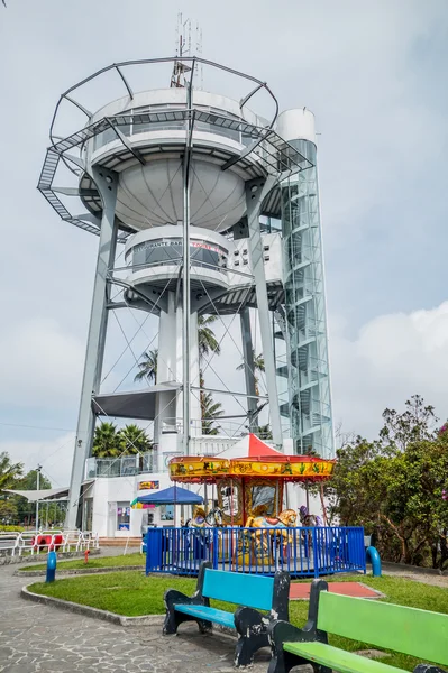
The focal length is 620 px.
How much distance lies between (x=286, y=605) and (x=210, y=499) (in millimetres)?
27018

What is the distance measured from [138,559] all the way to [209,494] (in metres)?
12.3

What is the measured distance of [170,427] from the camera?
119 feet

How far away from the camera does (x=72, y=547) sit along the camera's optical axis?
98.3 ft

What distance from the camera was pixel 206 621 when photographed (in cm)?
814

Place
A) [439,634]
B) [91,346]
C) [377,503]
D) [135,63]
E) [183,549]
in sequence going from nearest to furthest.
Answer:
[439,634] → [183,549] → [377,503] → [135,63] → [91,346]

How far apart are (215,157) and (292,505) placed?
20.6 metres

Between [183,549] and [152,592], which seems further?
[183,549]

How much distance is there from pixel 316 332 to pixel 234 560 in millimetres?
26584

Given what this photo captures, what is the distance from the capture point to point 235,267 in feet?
130

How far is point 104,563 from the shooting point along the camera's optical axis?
771 inches

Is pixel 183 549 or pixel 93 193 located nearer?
pixel 183 549

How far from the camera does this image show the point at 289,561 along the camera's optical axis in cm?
1361

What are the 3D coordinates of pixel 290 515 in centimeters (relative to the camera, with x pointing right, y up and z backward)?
(173, -467, -1611)

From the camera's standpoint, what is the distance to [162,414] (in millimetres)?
38375

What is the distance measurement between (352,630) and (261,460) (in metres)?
10.6

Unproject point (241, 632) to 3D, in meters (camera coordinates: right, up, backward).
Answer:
(0.19, -3.08, -6.44)

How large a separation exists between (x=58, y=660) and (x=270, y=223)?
4283cm

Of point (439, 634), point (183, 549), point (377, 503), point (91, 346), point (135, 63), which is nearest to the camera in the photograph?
point (439, 634)

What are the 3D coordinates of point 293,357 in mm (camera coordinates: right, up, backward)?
(4518, -1348, -40125)

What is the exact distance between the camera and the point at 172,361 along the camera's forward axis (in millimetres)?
38844

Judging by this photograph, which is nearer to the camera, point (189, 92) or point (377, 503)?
point (377, 503)

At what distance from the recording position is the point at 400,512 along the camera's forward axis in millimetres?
17656
